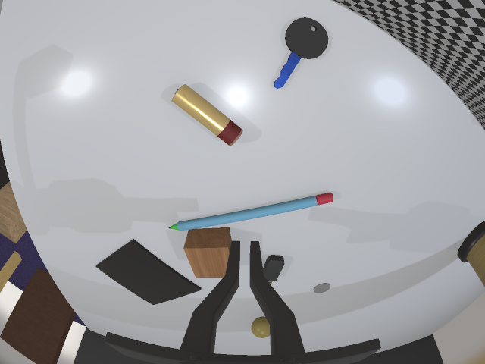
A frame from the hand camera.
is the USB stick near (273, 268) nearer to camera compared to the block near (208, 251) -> nope
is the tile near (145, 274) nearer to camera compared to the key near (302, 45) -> nope
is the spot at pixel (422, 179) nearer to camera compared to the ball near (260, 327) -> yep
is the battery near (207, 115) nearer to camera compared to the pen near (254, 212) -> yep
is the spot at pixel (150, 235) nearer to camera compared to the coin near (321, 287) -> yep
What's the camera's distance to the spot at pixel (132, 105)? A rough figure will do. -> 14 cm
